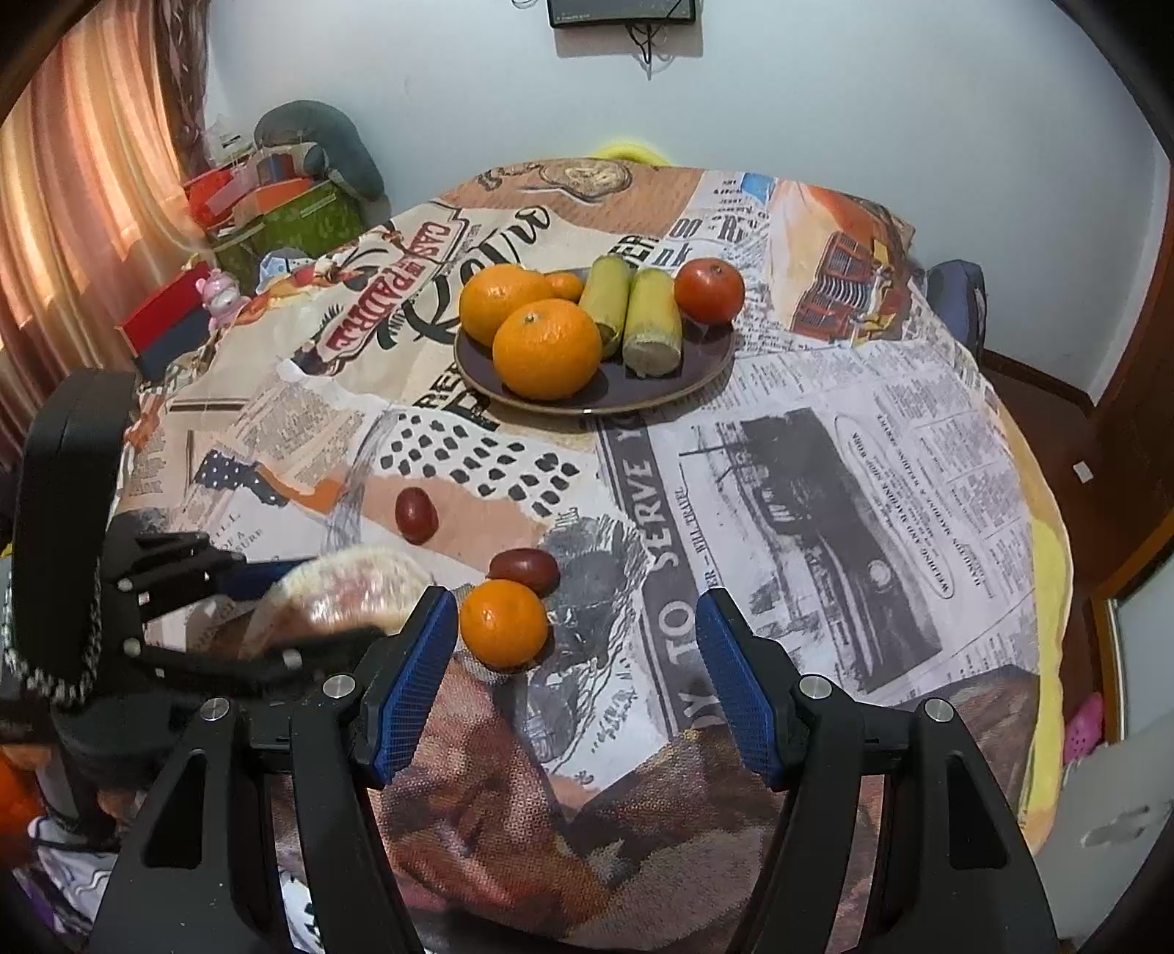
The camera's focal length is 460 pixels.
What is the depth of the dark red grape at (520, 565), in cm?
19.3
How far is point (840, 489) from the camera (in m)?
0.218
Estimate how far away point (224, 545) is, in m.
0.202
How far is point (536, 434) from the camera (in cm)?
25.9
